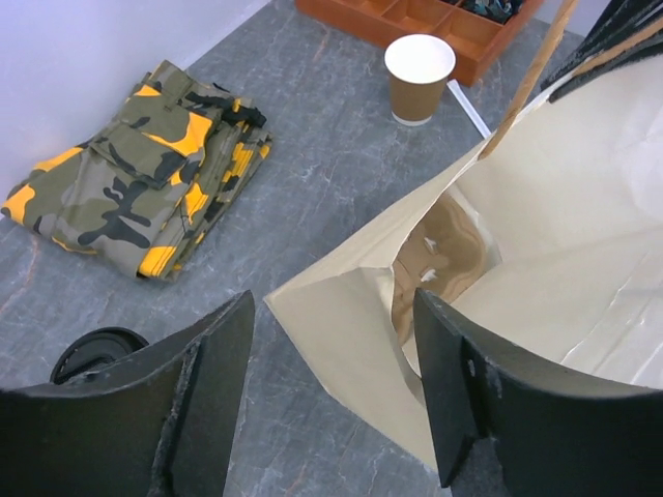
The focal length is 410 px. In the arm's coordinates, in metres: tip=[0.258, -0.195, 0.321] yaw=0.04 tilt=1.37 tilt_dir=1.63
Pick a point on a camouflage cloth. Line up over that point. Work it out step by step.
Camouflage cloth: pixel (132, 197)
Going straight down, the gripper lands at: (360, 408)
Error right in the picture ≈ -0.277 m
Error up in the picture ≈ 0.245 m
Picture right, in the arm's axes = (cos(yaw), sin(yaw)) = (cos(0.04), sin(0.04)) = (0.999, 0.040)
Picture up, in the arm's axes = (-sin(yaw), cos(yaw)) = (-0.040, 0.999)
Move = error right × picture right + error up × picture up = -0.277 × (0.999, 0.040) + 0.245 × (-0.040, 0.999) = (-0.287, 0.234) m
Target = tip + move = (0.258, -0.195) + (-0.287, 0.234) = (-0.029, 0.039) m
Length of the move = √((-0.287)² + 0.234²) = 0.370 m
Lined up already (within 0.02 m)? 0.370 ≥ 0.02, so no
